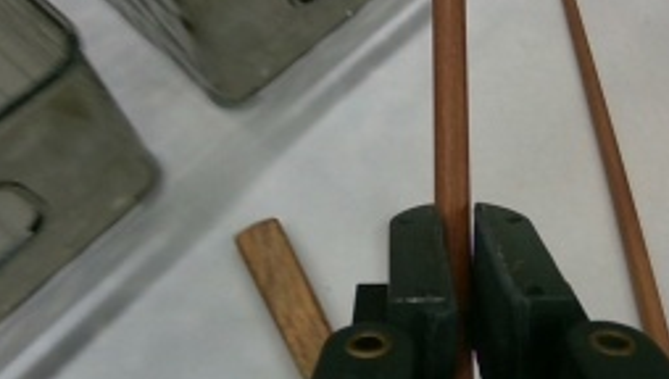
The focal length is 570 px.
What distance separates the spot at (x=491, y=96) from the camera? Close to 22.2 cm.
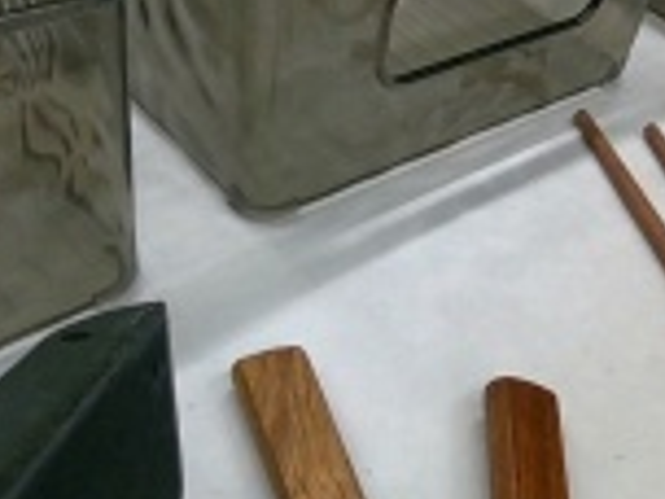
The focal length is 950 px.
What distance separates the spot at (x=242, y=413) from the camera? Close to 20.0 cm.
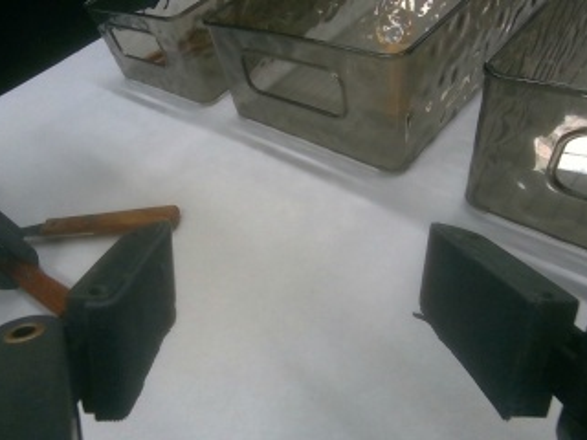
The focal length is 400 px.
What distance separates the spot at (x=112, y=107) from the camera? Close to 37.4 cm.
